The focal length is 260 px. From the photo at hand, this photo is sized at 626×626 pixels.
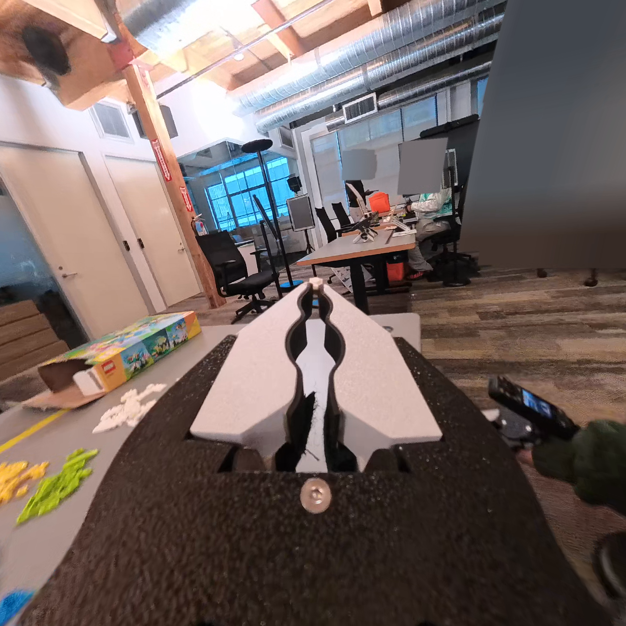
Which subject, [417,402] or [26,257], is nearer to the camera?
[417,402]

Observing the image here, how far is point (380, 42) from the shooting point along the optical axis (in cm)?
347.0

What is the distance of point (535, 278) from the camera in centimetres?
234.2

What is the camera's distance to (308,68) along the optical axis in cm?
377.8

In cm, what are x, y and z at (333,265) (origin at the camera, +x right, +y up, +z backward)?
(13.4, 31.5, -173.3)

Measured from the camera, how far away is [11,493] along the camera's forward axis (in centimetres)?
30.2

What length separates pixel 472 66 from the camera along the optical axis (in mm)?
4614

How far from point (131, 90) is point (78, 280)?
2385 mm

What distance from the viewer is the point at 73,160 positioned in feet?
11.425

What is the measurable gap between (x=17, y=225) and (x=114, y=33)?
2305mm

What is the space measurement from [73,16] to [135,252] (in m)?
2.495

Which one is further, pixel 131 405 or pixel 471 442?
pixel 131 405

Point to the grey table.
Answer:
(210, 338)

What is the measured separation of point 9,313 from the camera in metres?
2.862

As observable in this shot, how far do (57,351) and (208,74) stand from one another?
14.511 ft

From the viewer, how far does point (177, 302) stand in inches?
189.91

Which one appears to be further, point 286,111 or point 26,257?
point 286,111

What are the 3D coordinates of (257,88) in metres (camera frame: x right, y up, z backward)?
(-0.857, 3.456, -4.049)

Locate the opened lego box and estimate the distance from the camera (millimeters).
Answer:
(122,352), 518 millimeters
